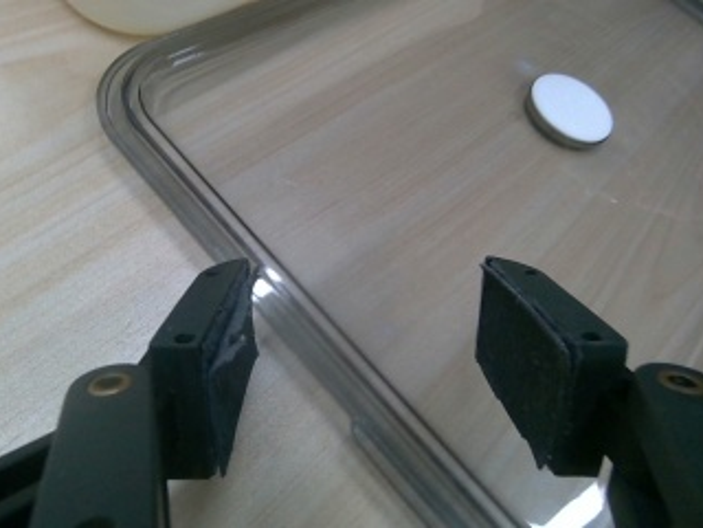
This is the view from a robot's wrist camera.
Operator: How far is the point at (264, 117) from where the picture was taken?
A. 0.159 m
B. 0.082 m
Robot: A
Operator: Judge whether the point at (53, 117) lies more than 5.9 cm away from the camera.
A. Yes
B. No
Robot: A
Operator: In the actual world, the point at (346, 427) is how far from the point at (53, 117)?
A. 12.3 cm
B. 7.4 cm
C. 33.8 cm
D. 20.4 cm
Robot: A
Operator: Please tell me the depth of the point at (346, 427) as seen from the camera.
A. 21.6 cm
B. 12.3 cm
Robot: B
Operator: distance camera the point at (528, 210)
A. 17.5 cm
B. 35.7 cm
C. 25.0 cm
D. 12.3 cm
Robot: A
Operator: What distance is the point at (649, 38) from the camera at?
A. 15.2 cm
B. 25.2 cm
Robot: B
